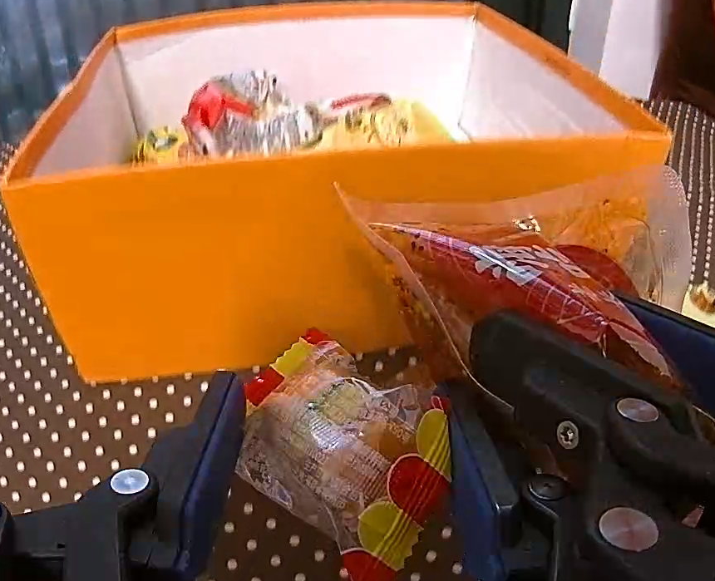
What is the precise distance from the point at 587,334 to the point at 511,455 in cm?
3.4

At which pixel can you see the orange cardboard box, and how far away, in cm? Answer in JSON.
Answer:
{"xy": [199, 277], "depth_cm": 19.8}

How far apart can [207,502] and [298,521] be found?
12.8 cm

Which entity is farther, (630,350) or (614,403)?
(630,350)

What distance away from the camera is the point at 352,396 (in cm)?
10.4

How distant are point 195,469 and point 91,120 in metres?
0.252

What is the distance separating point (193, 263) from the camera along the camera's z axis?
192 mm

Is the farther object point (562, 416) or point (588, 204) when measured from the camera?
point (588, 204)

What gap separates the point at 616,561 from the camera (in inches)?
1.69

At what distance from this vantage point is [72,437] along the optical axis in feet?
0.696

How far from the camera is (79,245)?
0.175m

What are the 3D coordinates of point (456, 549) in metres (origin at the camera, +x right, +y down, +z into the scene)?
(0.040, 0.105, 0.186)

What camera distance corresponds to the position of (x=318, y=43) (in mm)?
363

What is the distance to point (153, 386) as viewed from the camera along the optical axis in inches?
9.37

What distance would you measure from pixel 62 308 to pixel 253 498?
0.115 metres

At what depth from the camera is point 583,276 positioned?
0.377 ft

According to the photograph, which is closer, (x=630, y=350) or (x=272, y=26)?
(x=630, y=350)

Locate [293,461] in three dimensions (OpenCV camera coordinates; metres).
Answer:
(-0.013, 0.035, 0.100)

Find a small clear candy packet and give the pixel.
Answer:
(348, 451)
